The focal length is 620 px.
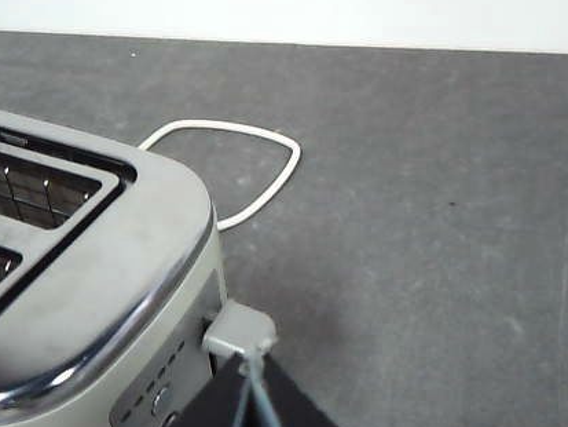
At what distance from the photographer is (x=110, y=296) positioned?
0.232 metres

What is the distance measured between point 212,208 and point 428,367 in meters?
0.219

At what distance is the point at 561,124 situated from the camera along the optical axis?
2.050 feet

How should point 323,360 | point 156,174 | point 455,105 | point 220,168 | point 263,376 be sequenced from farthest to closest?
point 455,105
point 220,168
point 323,360
point 156,174
point 263,376

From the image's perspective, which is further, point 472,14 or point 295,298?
point 472,14

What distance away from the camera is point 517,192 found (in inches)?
21.69

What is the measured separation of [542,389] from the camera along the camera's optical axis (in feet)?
1.322

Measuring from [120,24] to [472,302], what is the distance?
0.585 metres

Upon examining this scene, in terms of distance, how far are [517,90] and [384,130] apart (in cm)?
15.9

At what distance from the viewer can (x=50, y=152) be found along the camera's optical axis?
30.9cm

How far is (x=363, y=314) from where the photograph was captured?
45.4 cm

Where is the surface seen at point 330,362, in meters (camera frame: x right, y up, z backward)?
(0.032, -0.103, -0.423)

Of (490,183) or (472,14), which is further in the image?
(472,14)

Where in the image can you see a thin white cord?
[281, 178]

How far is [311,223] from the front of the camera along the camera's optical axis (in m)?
0.530

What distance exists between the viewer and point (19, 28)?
0.839 meters

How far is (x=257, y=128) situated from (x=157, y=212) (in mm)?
385

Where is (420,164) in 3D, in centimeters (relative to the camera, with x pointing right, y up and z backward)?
(12.7, 4.5, -58.6)
